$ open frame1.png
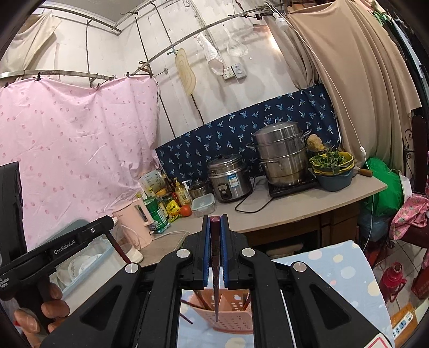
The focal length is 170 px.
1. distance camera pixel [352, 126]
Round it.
The distance between the lens and pixel [352, 126] is 77 centimeters.
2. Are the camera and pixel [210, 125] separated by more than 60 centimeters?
yes
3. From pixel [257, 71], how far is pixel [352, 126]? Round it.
The direct distance between pixel [257, 71] and pixel [352, 126] works out to 81 centimeters.
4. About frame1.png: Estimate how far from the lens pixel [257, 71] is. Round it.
Pixel [257, 71] sits 107 centimeters from the camera.
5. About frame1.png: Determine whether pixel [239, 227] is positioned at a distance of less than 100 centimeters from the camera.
yes
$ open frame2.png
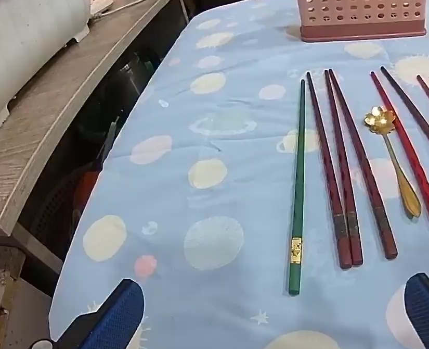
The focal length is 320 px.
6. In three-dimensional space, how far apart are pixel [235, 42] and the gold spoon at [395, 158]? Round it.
A string stretched from pixel [235, 42] to the gold spoon at [395, 158] would measure 32 centimeters.
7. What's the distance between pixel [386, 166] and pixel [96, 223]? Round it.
Measured point to point, pixel [386, 166] and pixel [96, 223] are 26 centimeters apart.
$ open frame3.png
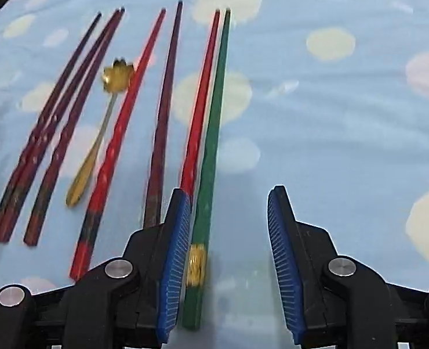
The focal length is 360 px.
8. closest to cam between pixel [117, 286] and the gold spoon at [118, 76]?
Depth-wise, of pixel [117, 286] and the gold spoon at [118, 76], the nearer is pixel [117, 286].
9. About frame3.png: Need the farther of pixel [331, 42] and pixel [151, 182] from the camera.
Between pixel [331, 42] and pixel [151, 182], the greater distance from the camera belongs to pixel [331, 42].
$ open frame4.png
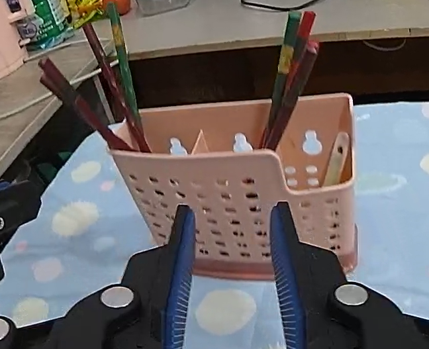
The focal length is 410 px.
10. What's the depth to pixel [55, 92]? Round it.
Pixel [55, 92] has a depth from the camera of 25 centimeters.
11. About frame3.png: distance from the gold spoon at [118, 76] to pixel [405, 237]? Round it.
The gold spoon at [118, 76] and pixel [405, 237] are 21 centimeters apart.
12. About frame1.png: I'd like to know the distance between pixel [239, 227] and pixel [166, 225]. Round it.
The estimated distance from pixel [166, 225] to pixel [239, 227] is 48 centimeters.
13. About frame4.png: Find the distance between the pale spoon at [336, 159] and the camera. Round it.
From where the picture was taken, the pale spoon at [336, 159] is about 32 centimeters away.
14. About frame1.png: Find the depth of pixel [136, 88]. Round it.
The camera's distance to pixel [136, 88] comes out to 108 centimeters.
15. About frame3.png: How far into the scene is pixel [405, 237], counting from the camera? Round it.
Pixel [405, 237] is at a depth of 15 centimeters.
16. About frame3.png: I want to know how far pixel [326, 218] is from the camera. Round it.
Relative to the camera, pixel [326, 218] sits at a depth of 17 centimeters.
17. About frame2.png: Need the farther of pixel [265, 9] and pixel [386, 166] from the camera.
Of the two, pixel [265, 9] and pixel [386, 166], the farther is pixel [265, 9].
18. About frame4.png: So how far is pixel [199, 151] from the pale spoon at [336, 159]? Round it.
The straight-line distance between pixel [199, 151] and the pale spoon at [336, 159] is 11 centimeters.
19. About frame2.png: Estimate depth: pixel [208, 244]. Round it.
Seen from the camera, pixel [208, 244] lies at a depth of 24 centimeters.
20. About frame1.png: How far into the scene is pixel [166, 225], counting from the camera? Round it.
The distance from the camera to pixel [166, 225] is 97 centimeters.
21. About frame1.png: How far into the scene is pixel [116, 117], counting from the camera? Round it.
The depth at pixel [116, 117] is 99 centimeters.
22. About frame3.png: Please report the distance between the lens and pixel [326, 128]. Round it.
From where the picture was taken, pixel [326, 128] is about 19 centimeters away.
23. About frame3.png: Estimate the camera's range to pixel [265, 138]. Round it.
The distance between the lens and pixel [265, 138] is 20 centimeters.
